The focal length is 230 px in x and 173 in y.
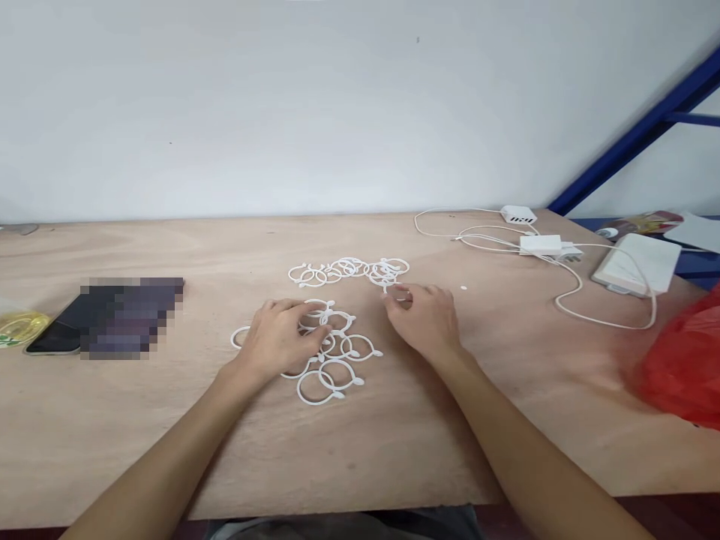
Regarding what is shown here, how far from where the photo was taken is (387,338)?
0.34m

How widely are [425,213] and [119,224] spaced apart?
762mm

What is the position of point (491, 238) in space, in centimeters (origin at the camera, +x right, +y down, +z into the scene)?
(27.4, -9.2, 58.5)

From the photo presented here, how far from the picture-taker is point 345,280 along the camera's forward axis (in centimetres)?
41.0

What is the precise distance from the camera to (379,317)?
0.37 metres

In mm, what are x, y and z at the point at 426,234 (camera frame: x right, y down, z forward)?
(140, -105, 567)

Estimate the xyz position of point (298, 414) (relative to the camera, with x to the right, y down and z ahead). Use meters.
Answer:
(-0.067, 0.206, 0.244)

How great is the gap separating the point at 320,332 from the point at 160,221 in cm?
54.6

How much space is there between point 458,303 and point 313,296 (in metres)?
0.23

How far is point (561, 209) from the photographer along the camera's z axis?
2.387 ft

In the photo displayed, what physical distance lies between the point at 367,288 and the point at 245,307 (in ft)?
0.67

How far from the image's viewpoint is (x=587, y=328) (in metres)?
0.42

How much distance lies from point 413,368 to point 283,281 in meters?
0.25

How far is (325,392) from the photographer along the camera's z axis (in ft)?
0.86

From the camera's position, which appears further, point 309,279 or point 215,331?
point 309,279

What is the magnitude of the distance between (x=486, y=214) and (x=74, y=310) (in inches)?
34.99

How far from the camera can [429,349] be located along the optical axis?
286 millimetres

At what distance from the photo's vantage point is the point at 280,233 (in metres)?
0.50

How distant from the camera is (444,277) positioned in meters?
0.46
